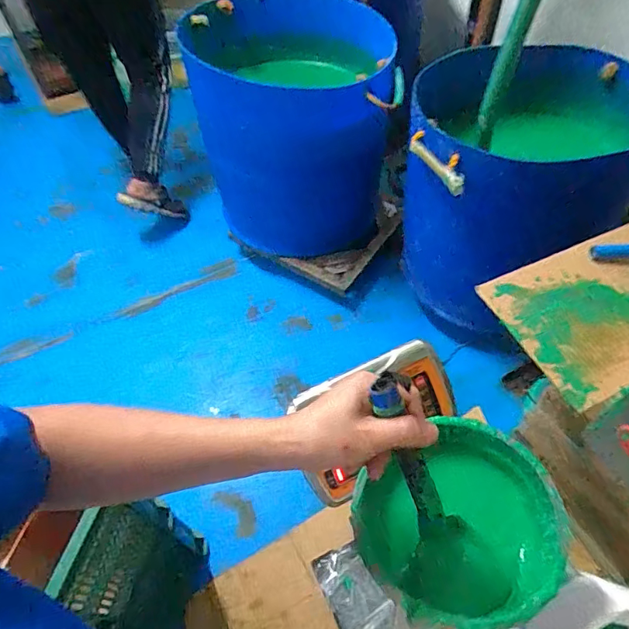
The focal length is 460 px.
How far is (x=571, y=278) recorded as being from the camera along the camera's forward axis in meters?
0.671

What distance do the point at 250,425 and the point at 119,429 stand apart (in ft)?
0.313

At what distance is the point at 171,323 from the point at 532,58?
1.402 meters

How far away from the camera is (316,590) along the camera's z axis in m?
1.099

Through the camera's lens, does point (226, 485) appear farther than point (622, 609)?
Yes

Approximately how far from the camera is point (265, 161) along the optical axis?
1.607 m

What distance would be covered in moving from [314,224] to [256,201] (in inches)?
9.40

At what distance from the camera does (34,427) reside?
34.1 centimetres

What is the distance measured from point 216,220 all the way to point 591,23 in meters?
1.588

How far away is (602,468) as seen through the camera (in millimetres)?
782

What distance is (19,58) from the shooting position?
2.340m

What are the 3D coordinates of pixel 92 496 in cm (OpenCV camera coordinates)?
(-16.2, 13.4, 35.1)

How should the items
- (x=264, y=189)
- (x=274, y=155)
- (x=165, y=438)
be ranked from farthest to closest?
1. (x=264, y=189)
2. (x=274, y=155)
3. (x=165, y=438)

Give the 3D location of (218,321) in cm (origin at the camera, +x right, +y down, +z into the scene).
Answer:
(-33.7, 2.5, 166.6)

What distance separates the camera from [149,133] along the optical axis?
73.71 inches

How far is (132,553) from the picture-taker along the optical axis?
2.648 ft

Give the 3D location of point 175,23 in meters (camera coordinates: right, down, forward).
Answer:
(-0.459, -0.973, 1.593)

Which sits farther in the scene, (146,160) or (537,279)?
(146,160)

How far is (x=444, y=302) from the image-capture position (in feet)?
4.733

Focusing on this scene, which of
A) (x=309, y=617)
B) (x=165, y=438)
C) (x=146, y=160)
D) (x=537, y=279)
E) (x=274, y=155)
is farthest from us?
(x=146, y=160)

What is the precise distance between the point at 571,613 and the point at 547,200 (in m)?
0.960

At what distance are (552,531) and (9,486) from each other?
1.390 feet

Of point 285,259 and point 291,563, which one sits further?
point 285,259
